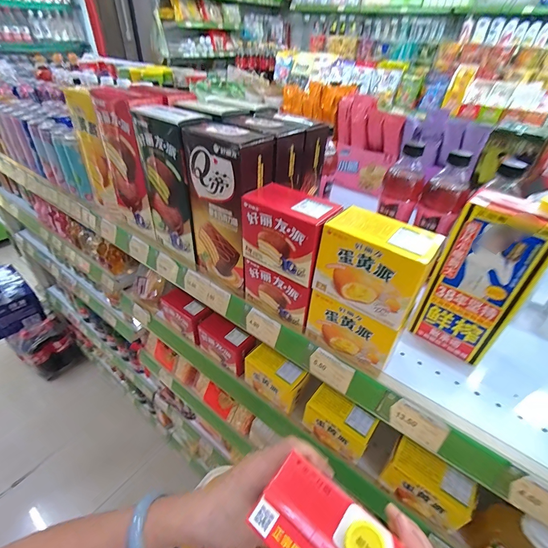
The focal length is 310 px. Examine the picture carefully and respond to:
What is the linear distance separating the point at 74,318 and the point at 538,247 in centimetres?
163.8

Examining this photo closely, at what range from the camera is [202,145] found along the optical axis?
1.258 feet

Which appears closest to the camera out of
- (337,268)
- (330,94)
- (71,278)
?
(337,268)

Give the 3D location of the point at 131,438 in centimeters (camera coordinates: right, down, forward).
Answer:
(-62.1, 71.6, 135.9)

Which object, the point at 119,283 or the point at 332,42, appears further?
the point at 332,42

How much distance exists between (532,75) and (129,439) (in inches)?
105.41

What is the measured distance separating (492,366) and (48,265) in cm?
147.1

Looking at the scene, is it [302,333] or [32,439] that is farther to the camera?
[32,439]

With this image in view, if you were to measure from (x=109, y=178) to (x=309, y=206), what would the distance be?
44.0 cm

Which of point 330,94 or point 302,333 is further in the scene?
point 330,94

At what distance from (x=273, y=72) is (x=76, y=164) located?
210.8cm

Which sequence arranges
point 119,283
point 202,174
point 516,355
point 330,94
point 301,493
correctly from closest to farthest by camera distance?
point 301,493, point 202,174, point 516,355, point 330,94, point 119,283

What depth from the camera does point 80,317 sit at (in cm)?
138.6

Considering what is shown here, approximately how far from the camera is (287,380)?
54.6 centimetres

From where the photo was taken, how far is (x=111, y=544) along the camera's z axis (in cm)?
27.9

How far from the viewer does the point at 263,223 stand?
36.7 cm

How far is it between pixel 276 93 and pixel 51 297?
1.456 meters

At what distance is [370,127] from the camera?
0.709 m

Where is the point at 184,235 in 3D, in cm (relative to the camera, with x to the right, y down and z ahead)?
(-14.4, -6.1, 49.8)

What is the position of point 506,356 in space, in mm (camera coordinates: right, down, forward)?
(373, 132, 501)

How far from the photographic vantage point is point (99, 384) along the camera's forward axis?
5.148 feet

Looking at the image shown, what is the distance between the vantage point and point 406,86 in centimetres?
177.6

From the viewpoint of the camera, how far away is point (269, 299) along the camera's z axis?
0.438 meters
